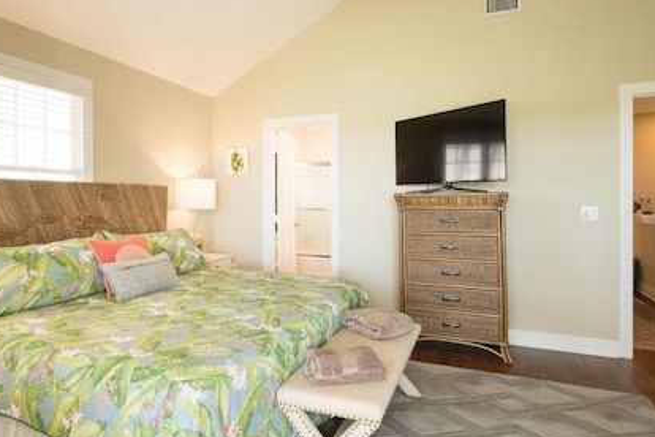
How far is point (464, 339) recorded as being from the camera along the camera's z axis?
3348 mm

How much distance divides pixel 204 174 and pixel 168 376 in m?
3.46

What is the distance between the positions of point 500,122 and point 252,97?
260 centimetres

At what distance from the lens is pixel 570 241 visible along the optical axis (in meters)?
3.49

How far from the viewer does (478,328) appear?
10.9 ft

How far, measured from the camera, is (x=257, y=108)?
176 inches

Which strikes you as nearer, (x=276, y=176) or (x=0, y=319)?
(x=0, y=319)

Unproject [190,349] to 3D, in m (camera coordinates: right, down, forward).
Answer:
(-0.55, 0.51, 1.61)

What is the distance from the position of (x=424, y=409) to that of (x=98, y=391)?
1807 millimetres

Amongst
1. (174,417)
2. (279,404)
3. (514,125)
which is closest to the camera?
(174,417)

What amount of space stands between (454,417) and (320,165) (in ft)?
15.4

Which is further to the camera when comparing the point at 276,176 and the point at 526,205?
the point at 276,176

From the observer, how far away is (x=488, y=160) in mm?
3415

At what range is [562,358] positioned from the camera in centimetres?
338

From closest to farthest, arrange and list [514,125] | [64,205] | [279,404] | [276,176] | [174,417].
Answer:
[174,417], [279,404], [64,205], [514,125], [276,176]

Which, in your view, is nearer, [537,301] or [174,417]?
[174,417]

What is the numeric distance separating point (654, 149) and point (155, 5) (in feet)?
20.5

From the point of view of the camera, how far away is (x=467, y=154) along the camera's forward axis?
348 cm

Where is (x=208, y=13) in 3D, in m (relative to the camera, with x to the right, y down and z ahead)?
(-1.05, -1.80, 3.40)

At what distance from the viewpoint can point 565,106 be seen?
343cm

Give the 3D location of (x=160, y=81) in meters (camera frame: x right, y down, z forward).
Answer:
(-1.68, -1.38, 3.90)

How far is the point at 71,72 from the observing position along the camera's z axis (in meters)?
3.05

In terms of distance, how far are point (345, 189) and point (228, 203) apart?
1.44 metres
